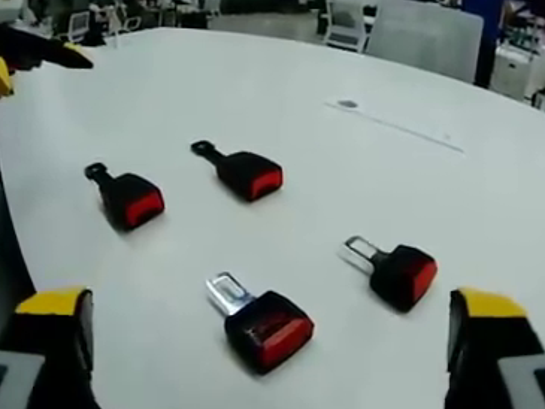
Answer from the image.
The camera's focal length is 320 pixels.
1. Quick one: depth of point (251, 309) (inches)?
8.2 in.
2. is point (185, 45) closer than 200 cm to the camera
Yes.
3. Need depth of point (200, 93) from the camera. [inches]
24.6 in.
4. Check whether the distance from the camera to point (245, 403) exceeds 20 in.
No.
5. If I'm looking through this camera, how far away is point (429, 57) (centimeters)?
95.9 cm.
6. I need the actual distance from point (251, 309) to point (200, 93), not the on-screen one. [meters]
0.536 m.
